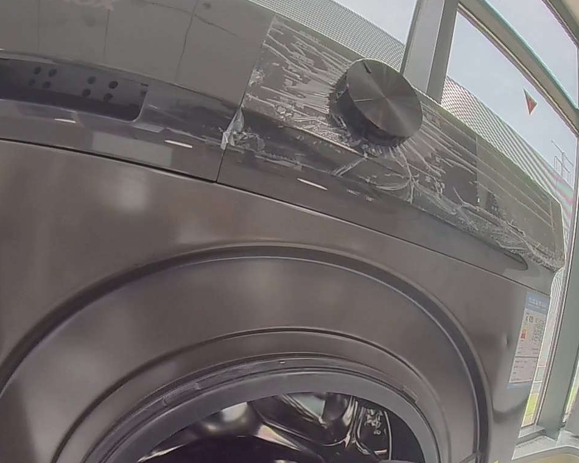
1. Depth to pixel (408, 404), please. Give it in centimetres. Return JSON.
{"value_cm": 20.8}
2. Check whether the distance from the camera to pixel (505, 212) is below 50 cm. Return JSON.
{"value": true}
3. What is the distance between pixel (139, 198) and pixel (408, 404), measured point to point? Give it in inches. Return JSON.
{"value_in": 8.8}
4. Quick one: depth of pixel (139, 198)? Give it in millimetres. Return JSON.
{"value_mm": 160}
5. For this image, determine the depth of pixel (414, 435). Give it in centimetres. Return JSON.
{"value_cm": 20.8}
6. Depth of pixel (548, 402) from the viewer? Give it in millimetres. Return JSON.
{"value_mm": 1216}
